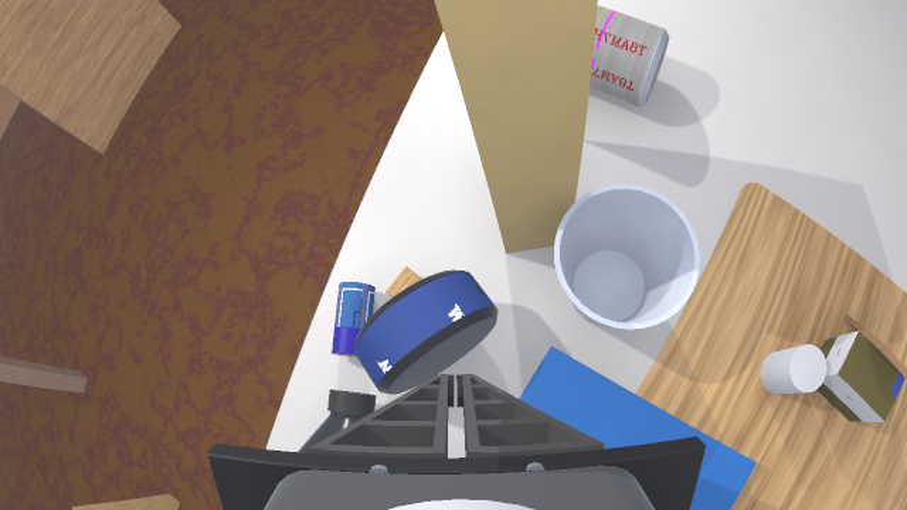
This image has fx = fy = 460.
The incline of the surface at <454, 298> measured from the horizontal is 39 deg.
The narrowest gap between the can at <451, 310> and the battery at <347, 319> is 1.3 centimeters.
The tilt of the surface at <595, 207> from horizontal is 81 deg.
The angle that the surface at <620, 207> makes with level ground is 81 deg.
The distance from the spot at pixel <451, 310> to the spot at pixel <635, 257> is 13.9 centimeters.
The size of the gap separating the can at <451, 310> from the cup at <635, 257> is 4.0 centimeters.
